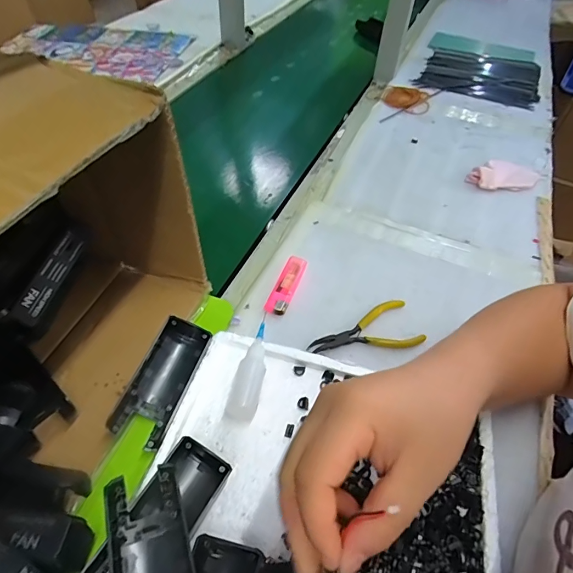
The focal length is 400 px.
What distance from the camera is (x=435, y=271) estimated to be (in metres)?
0.472

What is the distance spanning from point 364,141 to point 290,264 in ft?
0.968

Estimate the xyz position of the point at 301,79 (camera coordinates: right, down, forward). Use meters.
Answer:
(0.043, -0.612, 1.190)

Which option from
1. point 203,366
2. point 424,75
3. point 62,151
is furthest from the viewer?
point 424,75

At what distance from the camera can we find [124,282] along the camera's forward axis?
1.418 ft

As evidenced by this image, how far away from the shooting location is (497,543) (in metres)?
0.282

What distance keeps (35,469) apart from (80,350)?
5.27 inches

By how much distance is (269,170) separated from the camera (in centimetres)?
180.8

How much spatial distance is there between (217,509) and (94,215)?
0.950 feet

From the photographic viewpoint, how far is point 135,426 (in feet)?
1.102

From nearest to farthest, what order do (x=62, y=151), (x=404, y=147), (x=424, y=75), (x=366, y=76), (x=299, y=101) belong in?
1. (x=62, y=151)
2. (x=404, y=147)
3. (x=424, y=75)
4. (x=366, y=76)
5. (x=299, y=101)

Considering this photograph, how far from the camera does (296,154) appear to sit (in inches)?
66.71

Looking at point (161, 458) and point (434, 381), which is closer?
point (434, 381)

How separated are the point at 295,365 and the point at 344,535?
0.615ft

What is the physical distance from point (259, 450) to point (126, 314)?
0.197 m

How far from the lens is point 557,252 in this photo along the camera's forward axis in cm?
96.6

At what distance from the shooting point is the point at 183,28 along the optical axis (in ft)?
3.053

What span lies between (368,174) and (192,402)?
400 millimetres

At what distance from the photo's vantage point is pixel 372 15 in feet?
3.148

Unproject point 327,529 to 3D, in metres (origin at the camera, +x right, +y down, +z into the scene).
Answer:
(0.019, 0.109, 0.181)

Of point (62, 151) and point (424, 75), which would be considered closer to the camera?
point (62, 151)

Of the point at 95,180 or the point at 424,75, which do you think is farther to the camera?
the point at 424,75

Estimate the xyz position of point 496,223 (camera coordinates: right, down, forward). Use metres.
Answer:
(0.277, -0.083, 0.530)
